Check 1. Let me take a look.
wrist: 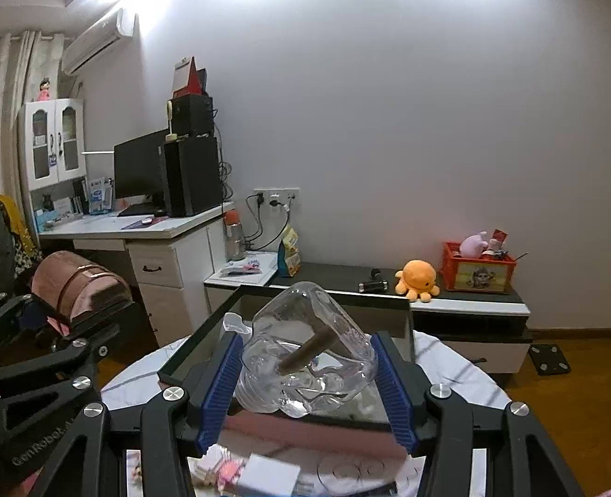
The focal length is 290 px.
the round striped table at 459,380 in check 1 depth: 12 inches
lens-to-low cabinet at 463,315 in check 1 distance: 39 inches
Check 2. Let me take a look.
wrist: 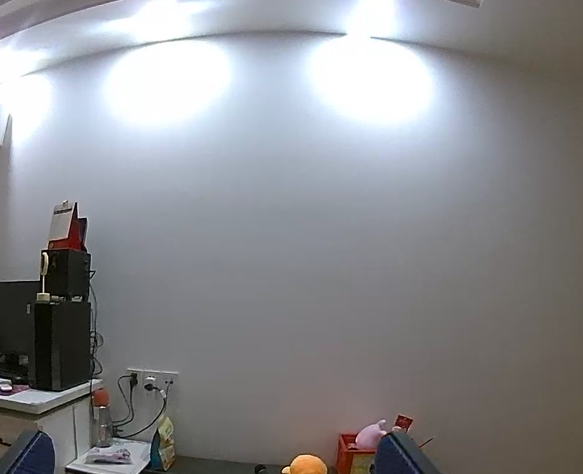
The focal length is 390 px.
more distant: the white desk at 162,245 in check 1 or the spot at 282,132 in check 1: The spot at 282,132 in check 1
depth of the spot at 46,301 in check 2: 49 inches
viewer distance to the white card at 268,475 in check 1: 8 inches
